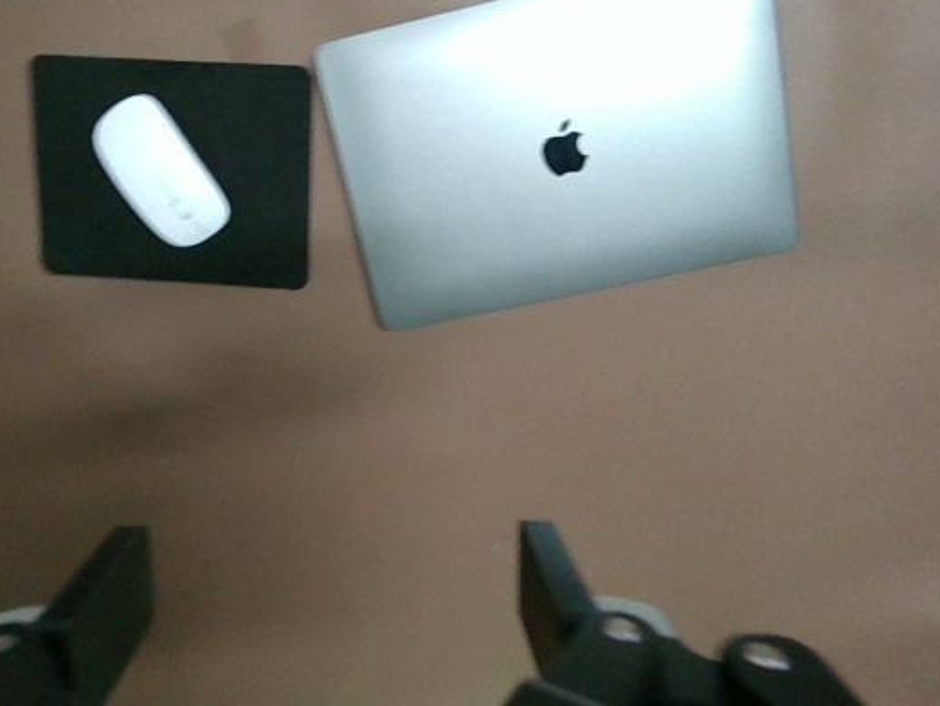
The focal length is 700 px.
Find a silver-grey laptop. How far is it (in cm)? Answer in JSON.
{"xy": [575, 137], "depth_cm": 48.3}
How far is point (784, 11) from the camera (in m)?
0.461
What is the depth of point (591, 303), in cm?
51.7
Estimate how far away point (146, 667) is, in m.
0.619
